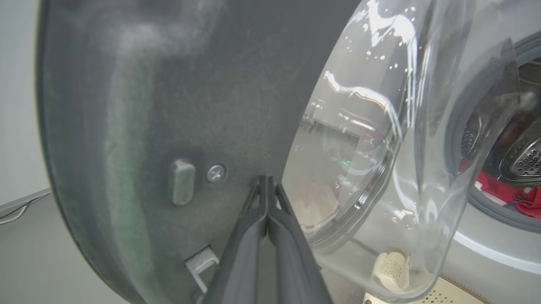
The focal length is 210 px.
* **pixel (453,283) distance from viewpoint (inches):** 16
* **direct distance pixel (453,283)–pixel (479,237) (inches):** 4
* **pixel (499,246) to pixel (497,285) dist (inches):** 3
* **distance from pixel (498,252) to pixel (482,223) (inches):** 2
